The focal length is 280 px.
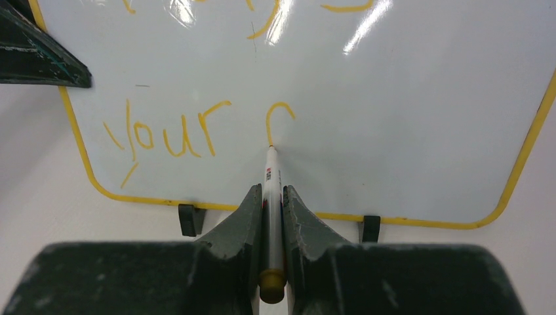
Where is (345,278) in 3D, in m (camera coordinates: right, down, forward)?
(0.008, 0.015, 0.035)

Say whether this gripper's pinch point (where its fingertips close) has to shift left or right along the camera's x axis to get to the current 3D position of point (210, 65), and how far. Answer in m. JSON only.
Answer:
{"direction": "left", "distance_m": 0.045}

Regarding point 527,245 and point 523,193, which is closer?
point 527,245

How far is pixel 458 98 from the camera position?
0.614ft

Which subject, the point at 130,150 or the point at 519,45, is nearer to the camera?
the point at 519,45

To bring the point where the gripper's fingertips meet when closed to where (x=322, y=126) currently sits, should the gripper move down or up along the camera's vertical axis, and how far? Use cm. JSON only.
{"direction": "up", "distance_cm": 4.0}

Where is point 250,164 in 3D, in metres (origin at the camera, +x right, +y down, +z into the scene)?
(-0.021, 0.005, 0.232)

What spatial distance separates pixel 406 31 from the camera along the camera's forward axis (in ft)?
0.571

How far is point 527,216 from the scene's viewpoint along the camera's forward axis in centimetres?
27.1

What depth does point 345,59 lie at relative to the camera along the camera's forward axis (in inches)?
7.33

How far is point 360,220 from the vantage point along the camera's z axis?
0.802ft

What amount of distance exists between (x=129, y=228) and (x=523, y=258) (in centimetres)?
36.8

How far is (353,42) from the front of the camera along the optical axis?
0.594 feet

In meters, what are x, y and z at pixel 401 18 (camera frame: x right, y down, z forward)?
(0.076, -0.085, 0.171)

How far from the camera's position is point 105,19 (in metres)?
0.196

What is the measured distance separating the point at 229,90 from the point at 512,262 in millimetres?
288

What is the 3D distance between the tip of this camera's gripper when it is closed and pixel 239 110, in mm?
86

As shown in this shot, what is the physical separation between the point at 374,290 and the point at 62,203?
34.8cm

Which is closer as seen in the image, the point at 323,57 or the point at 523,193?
the point at 323,57

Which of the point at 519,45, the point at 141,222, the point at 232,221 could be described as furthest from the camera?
the point at 141,222

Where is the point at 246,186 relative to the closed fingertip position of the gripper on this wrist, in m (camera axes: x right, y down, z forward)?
(-0.024, 0.007, 0.094)

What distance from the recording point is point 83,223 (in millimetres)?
279

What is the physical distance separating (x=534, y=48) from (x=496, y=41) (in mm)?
23

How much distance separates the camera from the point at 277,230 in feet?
0.349

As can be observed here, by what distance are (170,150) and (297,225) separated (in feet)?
0.576

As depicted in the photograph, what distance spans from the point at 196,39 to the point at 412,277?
0.200m

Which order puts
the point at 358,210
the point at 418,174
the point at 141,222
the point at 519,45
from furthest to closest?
1. the point at 141,222
2. the point at 358,210
3. the point at 418,174
4. the point at 519,45
